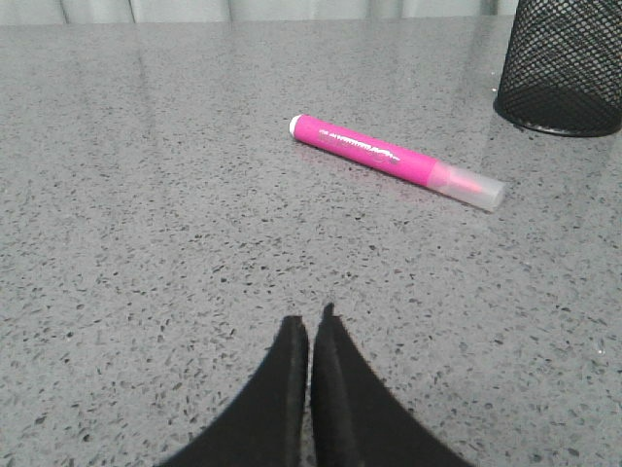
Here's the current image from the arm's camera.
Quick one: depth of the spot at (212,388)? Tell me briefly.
Close to 6.1 in.
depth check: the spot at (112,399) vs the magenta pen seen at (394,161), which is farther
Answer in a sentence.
The magenta pen seen at (394,161) is further away.
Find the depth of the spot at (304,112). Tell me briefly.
Around 13.4 in.
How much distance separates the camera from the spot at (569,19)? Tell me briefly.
11.0 in from the camera.
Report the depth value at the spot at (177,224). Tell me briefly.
9.0 in, roughly.
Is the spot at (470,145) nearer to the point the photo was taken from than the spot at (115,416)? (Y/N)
N
